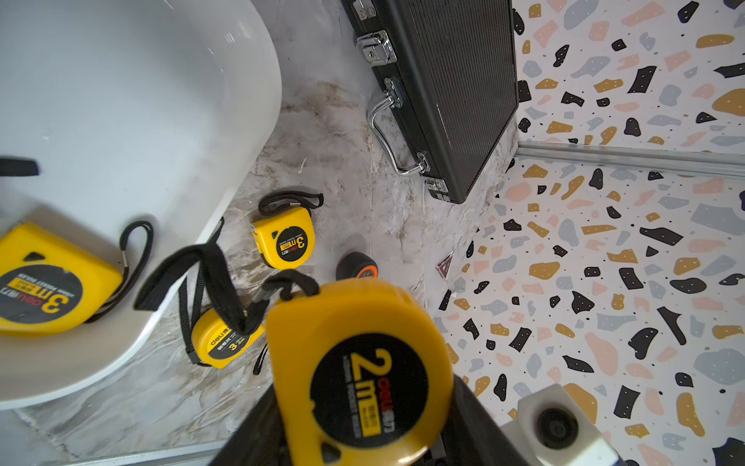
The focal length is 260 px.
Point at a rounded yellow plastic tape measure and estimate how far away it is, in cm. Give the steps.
Location: (361, 363)
Endpoints: (274, 387), (448, 360)
Size in pixels = √((448 - 274)² + (387 - 360)²) = 176 px
True size ≈ 4.8 cm
Distance = focal length · true size / size in pixels = 260 · 4.8 / 176 = 7.1 cm
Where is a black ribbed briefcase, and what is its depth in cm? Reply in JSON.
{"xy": [438, 47], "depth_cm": 27.2}
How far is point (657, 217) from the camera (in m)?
0.542
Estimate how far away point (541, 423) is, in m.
0.142
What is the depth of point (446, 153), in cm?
34.0
